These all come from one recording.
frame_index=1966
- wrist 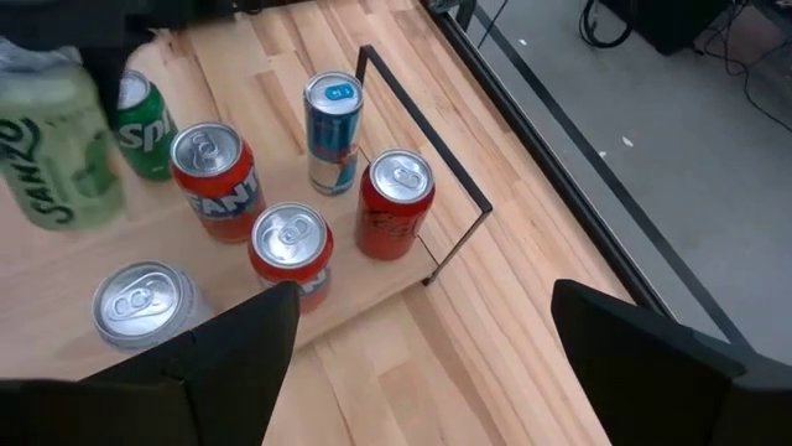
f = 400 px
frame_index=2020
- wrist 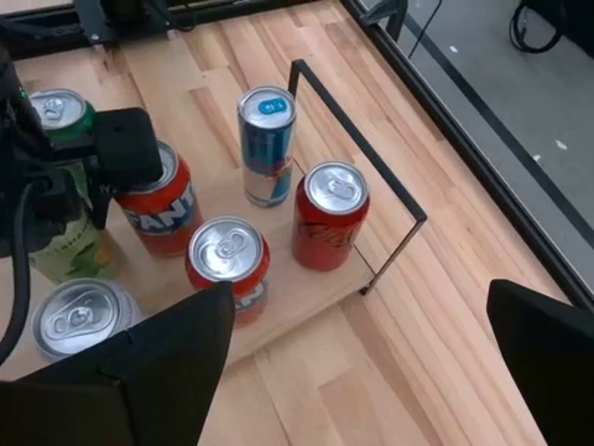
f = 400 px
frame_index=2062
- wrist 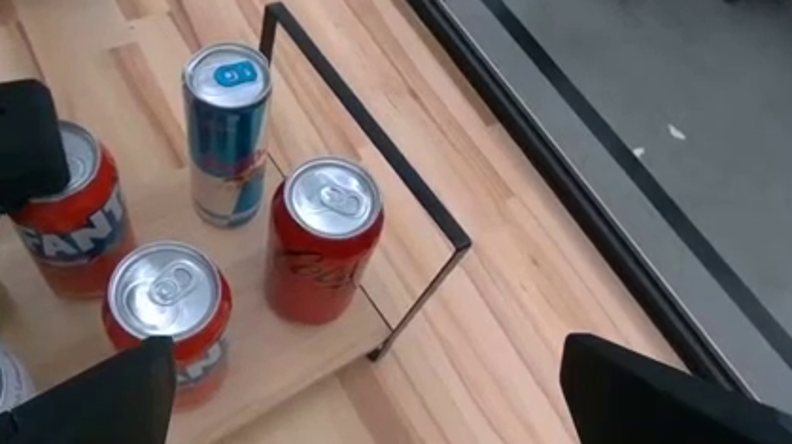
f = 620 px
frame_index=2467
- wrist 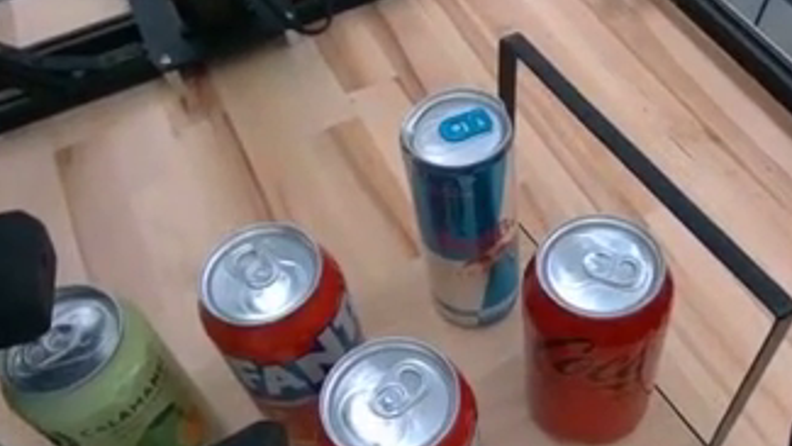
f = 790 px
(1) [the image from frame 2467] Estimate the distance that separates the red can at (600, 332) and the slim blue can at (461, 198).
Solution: 0.097 m
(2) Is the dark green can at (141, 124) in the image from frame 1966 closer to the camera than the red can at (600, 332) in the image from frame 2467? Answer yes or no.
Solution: no
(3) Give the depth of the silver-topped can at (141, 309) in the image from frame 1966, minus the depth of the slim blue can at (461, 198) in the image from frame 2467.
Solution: -0.111 m
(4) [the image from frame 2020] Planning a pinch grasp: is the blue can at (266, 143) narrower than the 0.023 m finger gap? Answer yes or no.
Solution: no
